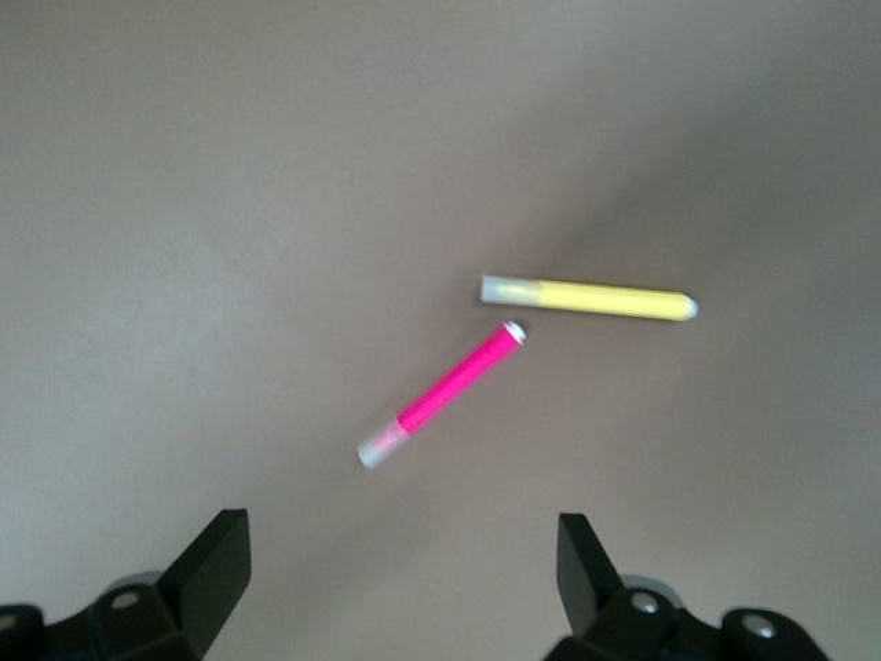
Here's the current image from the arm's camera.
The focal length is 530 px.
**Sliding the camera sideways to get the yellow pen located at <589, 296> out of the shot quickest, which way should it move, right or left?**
Left

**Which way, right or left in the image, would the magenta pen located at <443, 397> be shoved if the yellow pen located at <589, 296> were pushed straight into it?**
Left

